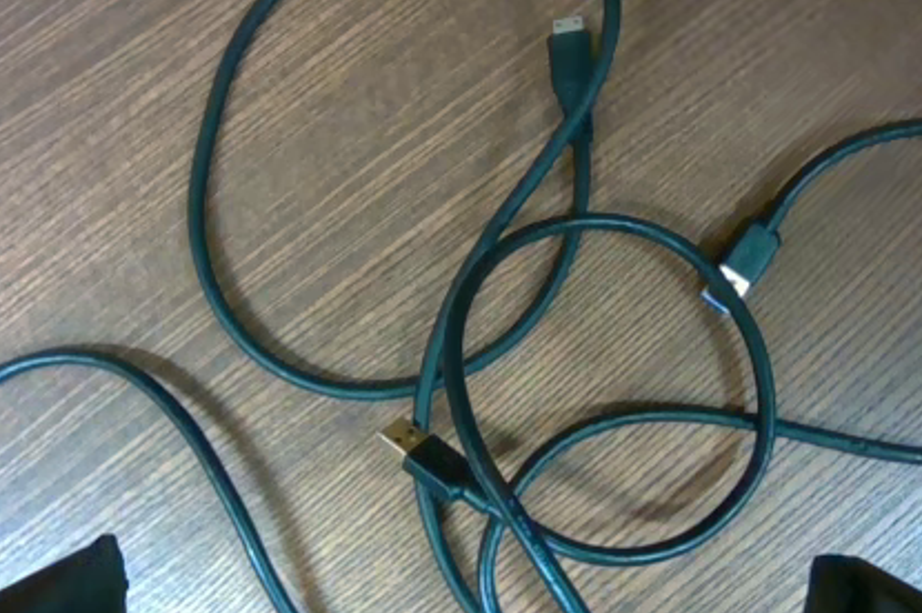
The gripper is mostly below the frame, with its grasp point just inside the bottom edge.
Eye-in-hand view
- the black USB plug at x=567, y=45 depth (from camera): 9.9 inches
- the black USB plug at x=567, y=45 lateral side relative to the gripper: right
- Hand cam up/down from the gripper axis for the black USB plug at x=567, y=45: up
